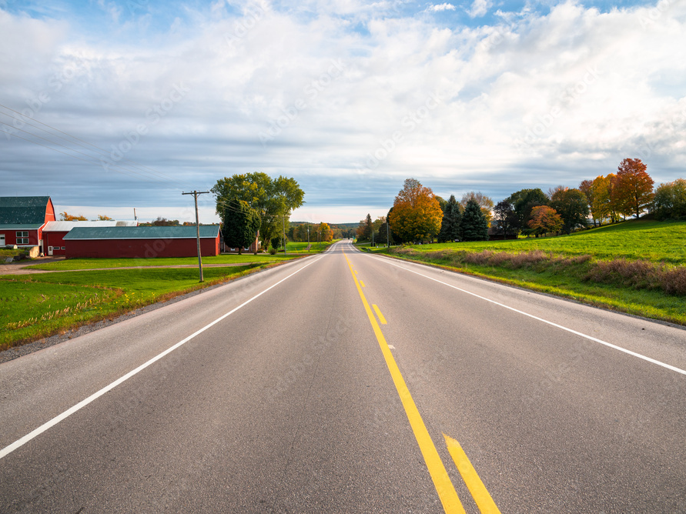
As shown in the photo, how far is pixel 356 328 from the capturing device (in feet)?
25.5

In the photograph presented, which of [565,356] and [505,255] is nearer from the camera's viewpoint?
[565,356]

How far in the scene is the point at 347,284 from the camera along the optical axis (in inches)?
648

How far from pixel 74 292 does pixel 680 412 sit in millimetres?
23119

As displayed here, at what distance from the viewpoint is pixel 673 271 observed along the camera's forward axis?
1205 centimetres

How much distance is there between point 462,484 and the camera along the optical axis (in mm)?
2616

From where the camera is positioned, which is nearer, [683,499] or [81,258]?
[683,499]

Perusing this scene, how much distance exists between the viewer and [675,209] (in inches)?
2015

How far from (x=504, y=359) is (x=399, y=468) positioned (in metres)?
3.42

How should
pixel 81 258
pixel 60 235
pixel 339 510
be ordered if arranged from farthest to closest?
pixel 60 235
pixel 81 258
pixel 339 510

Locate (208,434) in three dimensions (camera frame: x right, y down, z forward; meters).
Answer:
(-1.35, 1.79, 3.44)

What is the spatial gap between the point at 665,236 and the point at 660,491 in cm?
3375

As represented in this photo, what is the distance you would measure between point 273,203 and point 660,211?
69.7m

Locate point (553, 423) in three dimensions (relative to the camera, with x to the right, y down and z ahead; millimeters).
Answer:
(2175, 1719, 3470)

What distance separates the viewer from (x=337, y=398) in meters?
4.16

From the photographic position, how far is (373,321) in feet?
27.7

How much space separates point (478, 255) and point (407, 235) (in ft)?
132

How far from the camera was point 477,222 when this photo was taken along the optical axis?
71381mm

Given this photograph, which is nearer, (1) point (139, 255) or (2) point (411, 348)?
(2) point (411, 348)

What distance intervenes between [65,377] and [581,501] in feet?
21.2

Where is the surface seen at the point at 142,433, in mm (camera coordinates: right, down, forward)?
(-2039, 1805, 3493)

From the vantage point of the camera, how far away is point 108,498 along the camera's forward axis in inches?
102

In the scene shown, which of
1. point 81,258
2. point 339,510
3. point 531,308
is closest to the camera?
point 339,510
